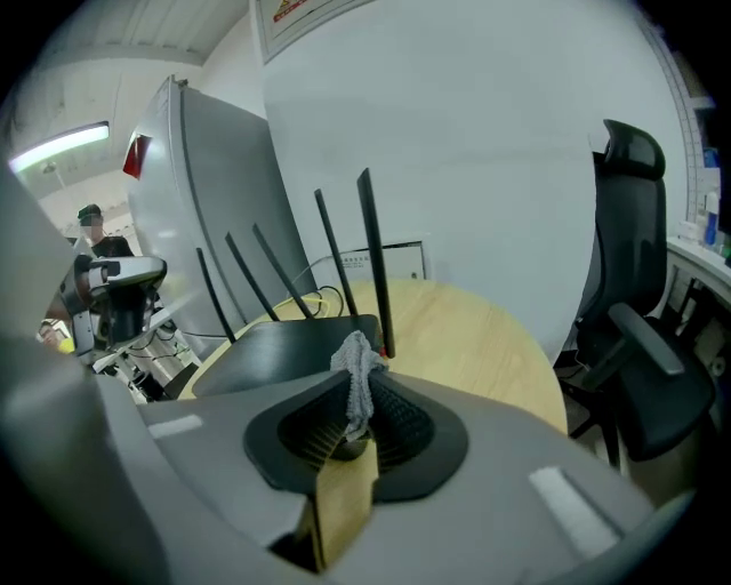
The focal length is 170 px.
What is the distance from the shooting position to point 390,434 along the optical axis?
0.078 metres

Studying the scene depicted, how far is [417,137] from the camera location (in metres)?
0.301

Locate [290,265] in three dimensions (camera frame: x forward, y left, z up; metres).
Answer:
(0.703, 0.316, 0.099)

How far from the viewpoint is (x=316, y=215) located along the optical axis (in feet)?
1.607

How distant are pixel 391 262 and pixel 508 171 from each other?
34.9 centimetres

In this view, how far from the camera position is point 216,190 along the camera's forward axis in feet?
1.184

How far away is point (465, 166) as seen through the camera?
0.293 metres

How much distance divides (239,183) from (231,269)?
29.5cm

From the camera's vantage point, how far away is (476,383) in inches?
5.70

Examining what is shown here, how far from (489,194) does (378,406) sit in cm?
43.4

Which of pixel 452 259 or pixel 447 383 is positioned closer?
pixel 447 383

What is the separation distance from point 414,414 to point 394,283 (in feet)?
1.188

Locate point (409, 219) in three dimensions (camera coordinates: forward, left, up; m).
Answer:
(0.401, -0.111, 0.169)

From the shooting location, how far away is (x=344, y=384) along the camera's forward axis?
93 millimetres

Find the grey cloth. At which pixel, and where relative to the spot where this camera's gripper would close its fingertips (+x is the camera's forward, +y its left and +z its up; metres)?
[356,368], offset (-0.004, -0.002, 0.003)

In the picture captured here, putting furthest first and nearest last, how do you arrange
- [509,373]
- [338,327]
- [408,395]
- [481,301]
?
[481,301] → [338,327] → [509,373] → [408,395]

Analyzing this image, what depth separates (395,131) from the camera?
0.309 m

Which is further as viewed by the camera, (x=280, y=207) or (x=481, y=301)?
(x=280, y=207)
